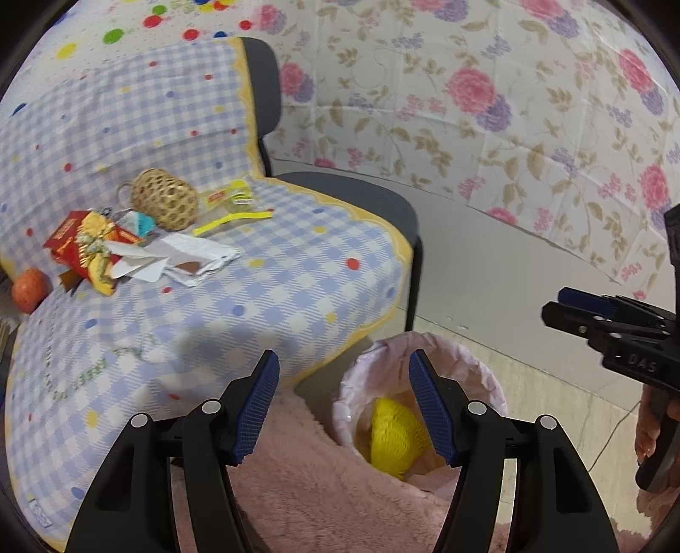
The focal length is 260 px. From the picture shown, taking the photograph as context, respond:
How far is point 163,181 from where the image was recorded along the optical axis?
0.29 m

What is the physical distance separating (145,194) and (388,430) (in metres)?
0.57

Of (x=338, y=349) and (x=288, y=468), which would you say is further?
(x=338, y=349)

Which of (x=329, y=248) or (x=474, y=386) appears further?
(x=474, y=386)

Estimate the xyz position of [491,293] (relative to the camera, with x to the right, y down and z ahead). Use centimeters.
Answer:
(40.7, 0.9, 63.5)

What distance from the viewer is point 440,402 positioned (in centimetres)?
7.7

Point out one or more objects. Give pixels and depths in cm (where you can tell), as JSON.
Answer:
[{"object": "wicker ball", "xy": [163, 204], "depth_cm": 27.5}, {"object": "pink fluffy fabric", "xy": [297, 467], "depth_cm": 17.9}, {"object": "yellow foam net", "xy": [395, 438]}, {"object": "red wrapper", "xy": [85, 246]}, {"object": "orange fruit", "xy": [27, 289]}, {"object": "dark chair seat", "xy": [353, 191], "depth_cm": 39.4}]

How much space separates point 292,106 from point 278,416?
0.77 metres

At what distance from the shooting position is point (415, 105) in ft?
1.54

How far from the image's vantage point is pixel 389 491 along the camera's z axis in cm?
17.1

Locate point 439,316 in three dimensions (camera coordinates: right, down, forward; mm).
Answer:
(306, 84, 786)

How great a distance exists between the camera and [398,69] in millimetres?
428

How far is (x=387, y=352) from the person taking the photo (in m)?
0.41

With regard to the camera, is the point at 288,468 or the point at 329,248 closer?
the point at 288,468

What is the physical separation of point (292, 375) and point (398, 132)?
1.873 feet

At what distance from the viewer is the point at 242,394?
81mm

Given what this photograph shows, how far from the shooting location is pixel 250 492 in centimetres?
16.0

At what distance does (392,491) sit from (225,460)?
182mm
